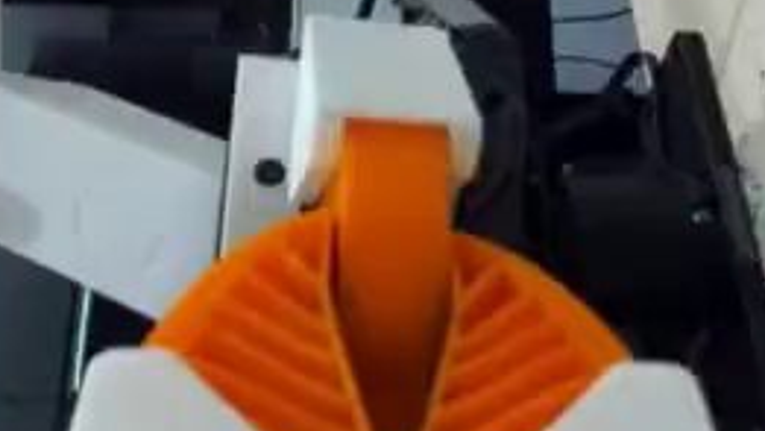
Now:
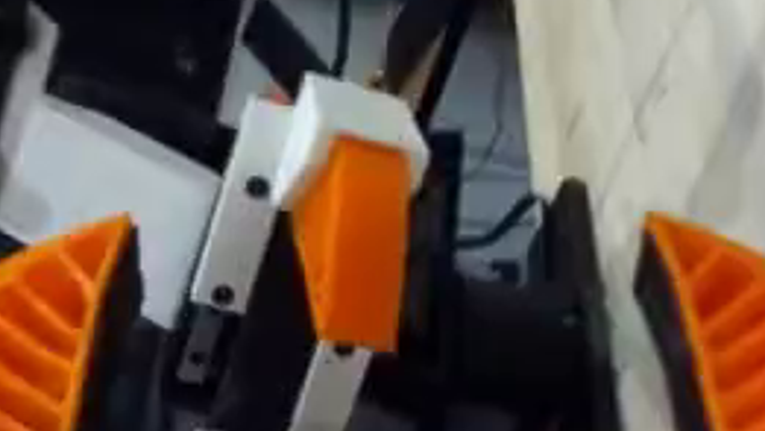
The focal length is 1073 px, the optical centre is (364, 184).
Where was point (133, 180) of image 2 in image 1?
[129, 168]
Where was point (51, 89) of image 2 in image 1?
[11, 66]
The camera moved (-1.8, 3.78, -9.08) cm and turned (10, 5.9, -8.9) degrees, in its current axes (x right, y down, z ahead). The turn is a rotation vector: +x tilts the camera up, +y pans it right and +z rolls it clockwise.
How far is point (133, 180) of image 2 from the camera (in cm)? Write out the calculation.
Same point in image 1: (129, 168)
Lens distortion: small
Corrected for the turn = (129, 168) rotated by (-10, -5.9, 8.9) degrees = (-2, 312)
Shift in x = -2 - 133 = -135 px
Pixels from centre = -2 - 364 = -366 px
Depth = (focal length · move right - pixels from centre · move ahead) / shift = (1073 · (-1.8) - (-366) · (-9.08)) / (-135) = (-1931.4 - 3323.28) / (-135) = -5254.68 / (-135) = 38.9 cm
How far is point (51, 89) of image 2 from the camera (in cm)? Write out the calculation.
Same point in image 1: (11, 66)
Lens distortion: small
Corrected for the turn = (11, 66) rotated by (-10, -5.9, 8.9) degrees = (-103, 189)
Shift in x = -103 - 51 = -154 px
Pixels from centre = -103 - 364 = -467 px
Depth = (focal length · move right - pixels from centre · move ahead) / shift = (1073 · (-1.8) - (-467) · (-9.08)) / (-154) = (-1931.4 - 4240.36) / (-154) = -6171.76 / (-154) = 40.1 cm
